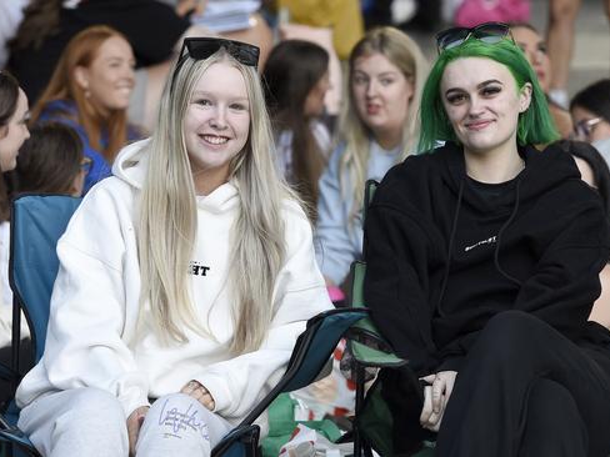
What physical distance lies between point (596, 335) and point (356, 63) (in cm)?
433

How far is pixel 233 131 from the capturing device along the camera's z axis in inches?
337

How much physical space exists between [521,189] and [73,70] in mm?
5093

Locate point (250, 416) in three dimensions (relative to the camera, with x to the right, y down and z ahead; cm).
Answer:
(-14, 49, 788)

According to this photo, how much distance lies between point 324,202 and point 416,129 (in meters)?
0.67

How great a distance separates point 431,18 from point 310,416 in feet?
45.6

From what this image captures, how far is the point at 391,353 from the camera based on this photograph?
815cm

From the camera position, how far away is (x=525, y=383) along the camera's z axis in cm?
761

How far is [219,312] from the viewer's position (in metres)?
8.45

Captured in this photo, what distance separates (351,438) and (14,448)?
57.1 inches

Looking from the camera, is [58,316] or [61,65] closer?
[58,316]

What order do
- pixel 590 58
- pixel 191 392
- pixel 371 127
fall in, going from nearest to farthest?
pixel 191 392 < pixel 371 127 < pixel 590 58

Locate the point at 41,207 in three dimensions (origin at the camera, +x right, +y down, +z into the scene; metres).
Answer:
(-0.77, -0.06, 8.85)

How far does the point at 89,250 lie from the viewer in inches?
328

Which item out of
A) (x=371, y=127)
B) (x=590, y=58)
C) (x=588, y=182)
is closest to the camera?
(x=588, y=182)

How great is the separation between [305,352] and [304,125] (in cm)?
568

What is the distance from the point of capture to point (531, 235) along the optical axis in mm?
8496

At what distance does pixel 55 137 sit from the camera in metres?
11.2

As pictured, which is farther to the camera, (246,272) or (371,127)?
(371,127)

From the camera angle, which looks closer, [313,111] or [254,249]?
[254,249]

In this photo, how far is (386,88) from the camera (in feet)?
40.9

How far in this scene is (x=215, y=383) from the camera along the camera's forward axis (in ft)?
26.2

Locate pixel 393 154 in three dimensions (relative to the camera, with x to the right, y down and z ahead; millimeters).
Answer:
(365, -308, 12473)
